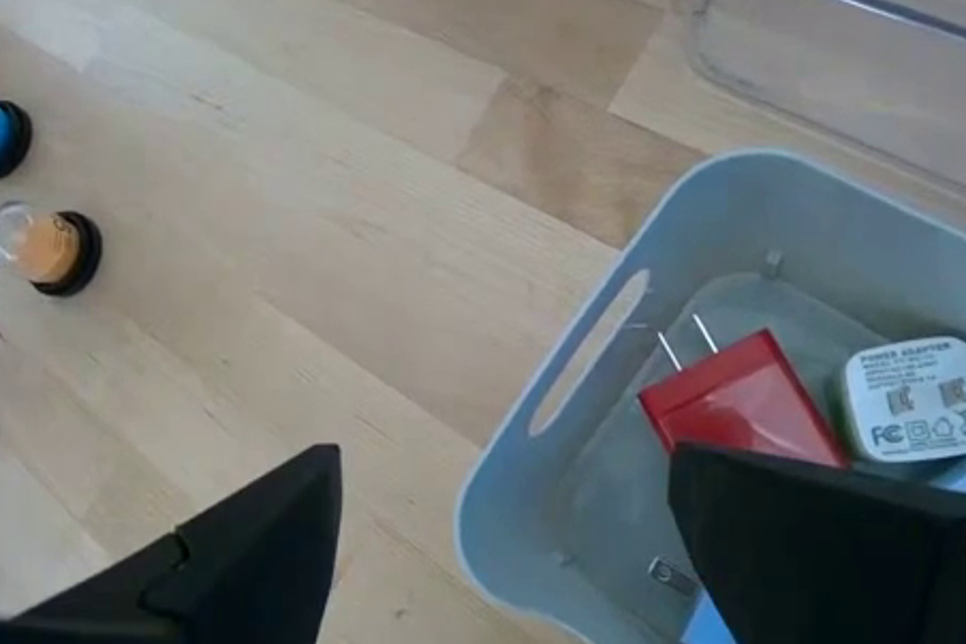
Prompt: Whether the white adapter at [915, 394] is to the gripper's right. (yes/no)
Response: Yes.

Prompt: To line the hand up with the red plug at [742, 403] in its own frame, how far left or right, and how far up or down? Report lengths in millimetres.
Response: Right by 79 millimetres, down by 32 millimetres.

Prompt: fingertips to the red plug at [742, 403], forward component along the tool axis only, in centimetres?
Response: 9.8 centimetres.

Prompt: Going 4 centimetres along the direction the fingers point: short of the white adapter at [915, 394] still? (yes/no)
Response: Yes.

